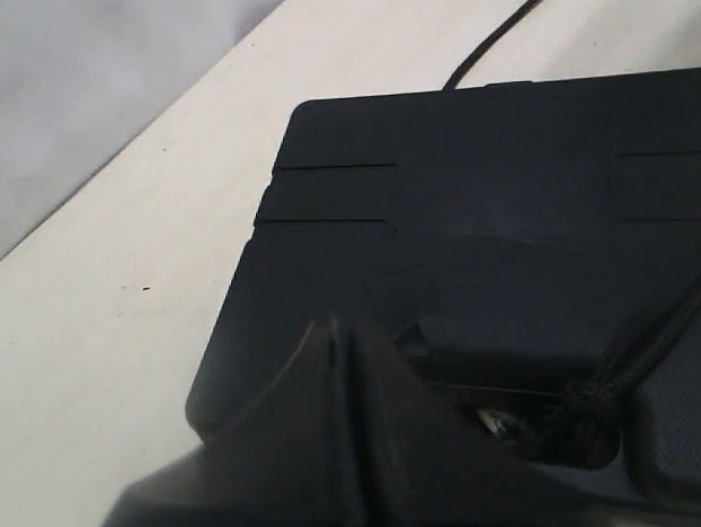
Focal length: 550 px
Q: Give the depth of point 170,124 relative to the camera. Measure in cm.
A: 51.0 centimeters
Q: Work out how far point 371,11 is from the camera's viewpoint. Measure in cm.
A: 50.7 centimeters
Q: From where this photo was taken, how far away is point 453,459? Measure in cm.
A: 6.6 centimeters
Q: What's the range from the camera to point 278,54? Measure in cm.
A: 51.8 centimeters
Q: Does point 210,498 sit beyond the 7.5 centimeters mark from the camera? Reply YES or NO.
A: NO
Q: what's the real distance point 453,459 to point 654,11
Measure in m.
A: 0.433 meters
